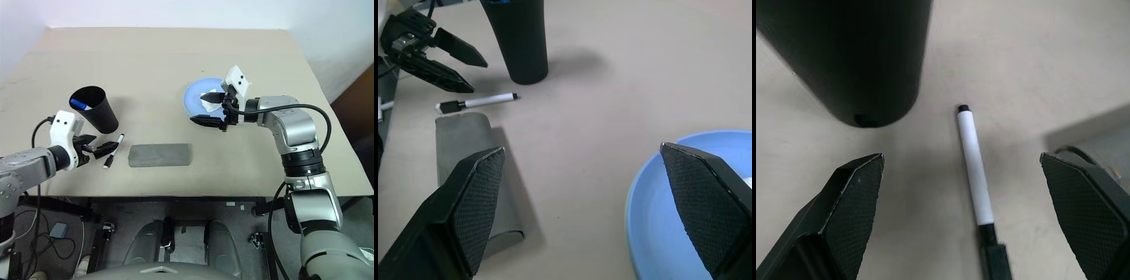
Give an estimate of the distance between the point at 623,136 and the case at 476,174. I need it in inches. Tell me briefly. Around 7.9 in, point to point.
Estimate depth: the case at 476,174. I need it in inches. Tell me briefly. I'd say 2.9 in.
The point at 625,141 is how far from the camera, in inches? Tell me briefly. About 9.6 in.
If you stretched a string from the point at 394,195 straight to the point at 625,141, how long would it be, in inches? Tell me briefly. About 9.6 in.
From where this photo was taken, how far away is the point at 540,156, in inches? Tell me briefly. Approximately 9.6 in.
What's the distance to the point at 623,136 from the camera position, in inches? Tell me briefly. Somewhere near 9.8 in.
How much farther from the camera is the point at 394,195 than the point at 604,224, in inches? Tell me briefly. My estimate is 1.7 in.
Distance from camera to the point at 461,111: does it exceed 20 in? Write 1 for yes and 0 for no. 0
